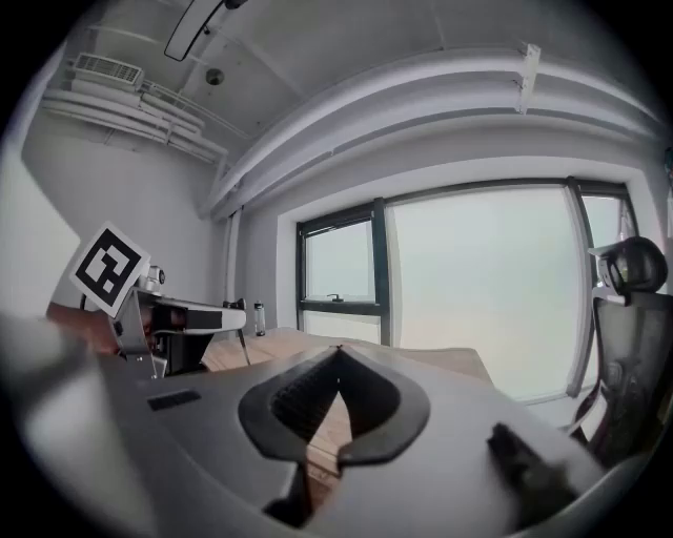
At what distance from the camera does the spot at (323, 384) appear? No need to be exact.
Approx. 0.09 m
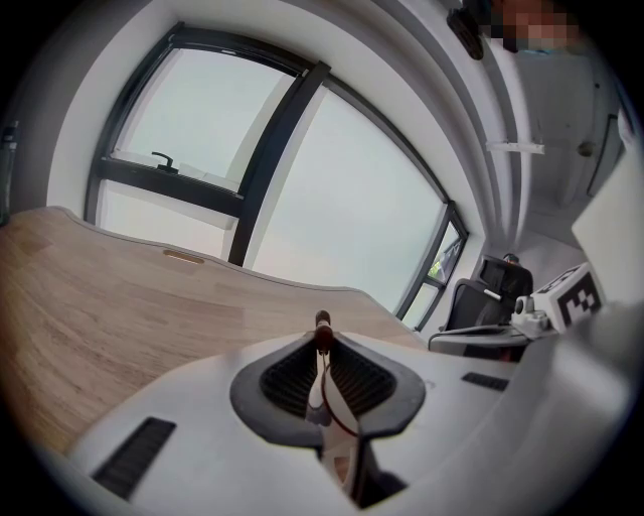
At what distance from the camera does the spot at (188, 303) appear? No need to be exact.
Approx. 0.20 m
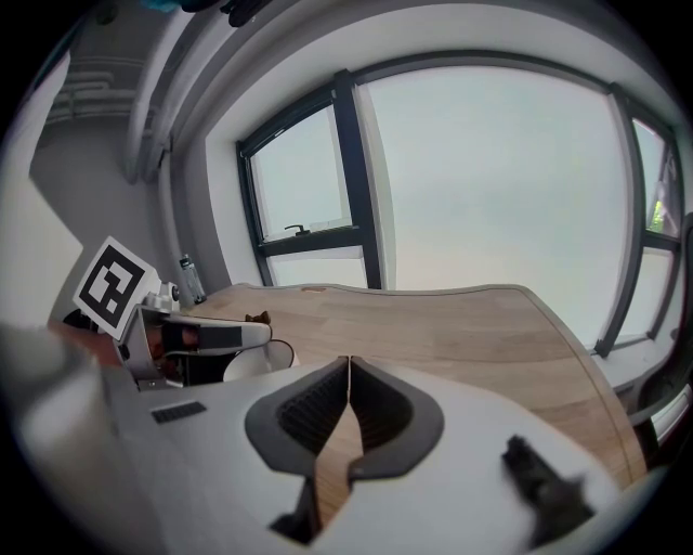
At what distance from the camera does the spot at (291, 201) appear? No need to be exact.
Approx. 0.99 m
